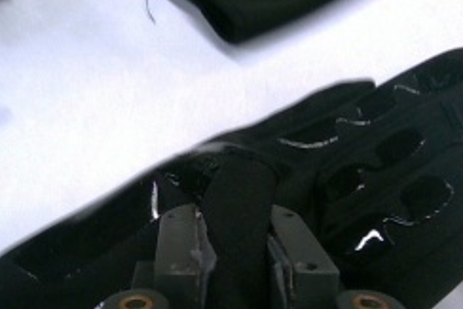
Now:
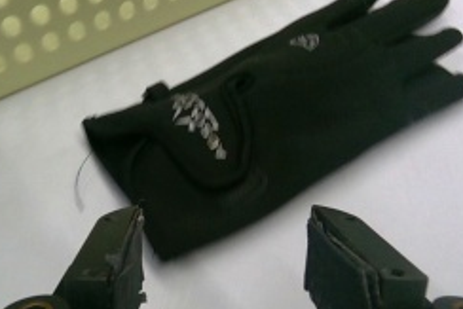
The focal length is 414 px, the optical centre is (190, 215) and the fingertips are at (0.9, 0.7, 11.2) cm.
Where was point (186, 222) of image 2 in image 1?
[254, 7]
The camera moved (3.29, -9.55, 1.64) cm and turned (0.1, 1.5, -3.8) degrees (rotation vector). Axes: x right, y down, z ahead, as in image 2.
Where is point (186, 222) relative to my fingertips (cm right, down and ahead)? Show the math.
In image 1: (254, 7)
Lens distortion: small
Corrected for the turn = (254, 7) rotated by (-0.1, -1.5, 3.8) degrees = (256, 13)
Parallax in y = 13 - 222 = -209 px
Pixels from centre = 13 - 215 = -202 px
Depth = (focal length × move down - pixels from centre × move ahead) / parallax = (414 × (-9.55) - (-202) × 1.64) / (-209) = (-3953.7 - (-331.28)) / (-209) = -3622.42 / (-209) = 17.3 cm
Right of the camera = (x - centre x) × depth / focal length = (186 - 190) × 17.3 / 414 = -0.2 cm
Down from the camera = (y - centre y) × depth / focal length = (222 - 215) × 17.3 / 414 = 0.3 cm
From the fingertips = (right, down, depth) - fingertips = (-0.2, 0.3, 17.3) - (0.9, 0.7, 11.2) = (-1.1, -0.4, 6.1) cm
Is that point where the fingertips would close? no
